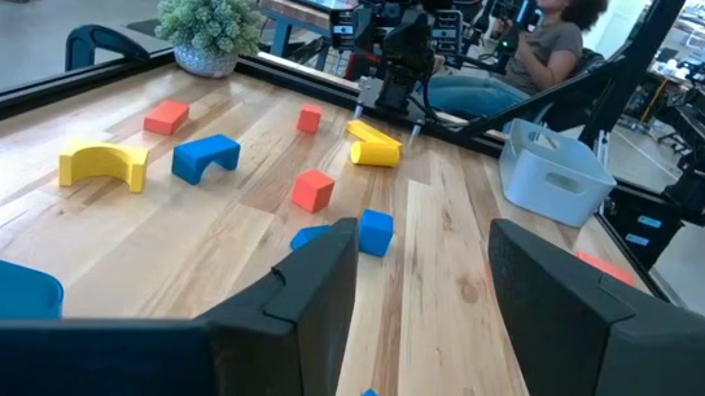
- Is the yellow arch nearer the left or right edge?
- Left
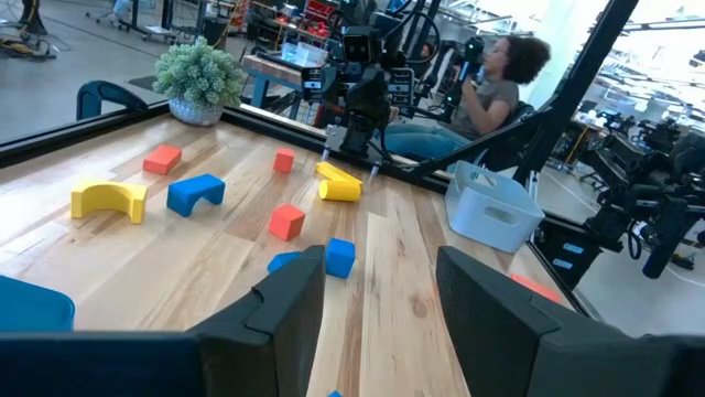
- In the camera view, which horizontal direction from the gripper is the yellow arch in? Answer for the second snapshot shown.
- Left
